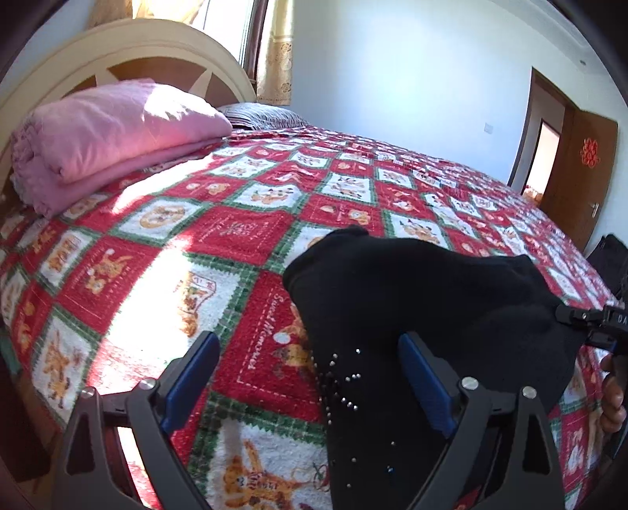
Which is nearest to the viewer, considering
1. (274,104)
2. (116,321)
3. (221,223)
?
(116,321)

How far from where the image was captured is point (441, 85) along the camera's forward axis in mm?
1472

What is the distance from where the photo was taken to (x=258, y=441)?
0.099 metres

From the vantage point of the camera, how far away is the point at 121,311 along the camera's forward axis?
0.455 feet

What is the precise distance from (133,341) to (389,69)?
2.485 meters

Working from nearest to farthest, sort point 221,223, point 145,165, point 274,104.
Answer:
point 221,223
point 145,165
point 274,104

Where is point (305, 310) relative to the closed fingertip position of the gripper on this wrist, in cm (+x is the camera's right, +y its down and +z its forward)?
(0.0, -1.5, -1.8)

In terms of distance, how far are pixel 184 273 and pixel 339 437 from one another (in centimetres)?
15.5

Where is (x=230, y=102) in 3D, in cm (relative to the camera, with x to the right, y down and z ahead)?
(-44.3, -97.5, 111.8)

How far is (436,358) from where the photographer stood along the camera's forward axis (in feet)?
0.266

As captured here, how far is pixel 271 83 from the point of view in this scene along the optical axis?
4.368 ft

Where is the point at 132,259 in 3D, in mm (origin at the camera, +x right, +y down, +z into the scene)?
(-157, -7, 175)

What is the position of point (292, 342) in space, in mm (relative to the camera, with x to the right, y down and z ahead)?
(-8, 45, 141)

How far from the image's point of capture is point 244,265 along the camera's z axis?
0.183 metres

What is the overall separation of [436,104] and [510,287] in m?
2.386

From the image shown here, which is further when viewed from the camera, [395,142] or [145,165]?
[395,142]

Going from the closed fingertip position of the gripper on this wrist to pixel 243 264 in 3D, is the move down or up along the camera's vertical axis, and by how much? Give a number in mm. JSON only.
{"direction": "up", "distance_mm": 38}

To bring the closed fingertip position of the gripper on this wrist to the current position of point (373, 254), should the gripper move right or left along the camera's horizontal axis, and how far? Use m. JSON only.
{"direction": "right", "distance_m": 0.035}

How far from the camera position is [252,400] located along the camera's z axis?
11.3 cm

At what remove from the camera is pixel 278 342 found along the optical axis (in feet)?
0.460

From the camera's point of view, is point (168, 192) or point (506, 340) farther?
point (168, 192)

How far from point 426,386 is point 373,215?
0.813 ft

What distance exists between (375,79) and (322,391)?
95.61 inches

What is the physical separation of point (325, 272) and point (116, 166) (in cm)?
42.5

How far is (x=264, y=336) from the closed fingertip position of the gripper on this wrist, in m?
0.029

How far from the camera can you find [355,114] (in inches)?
74.02
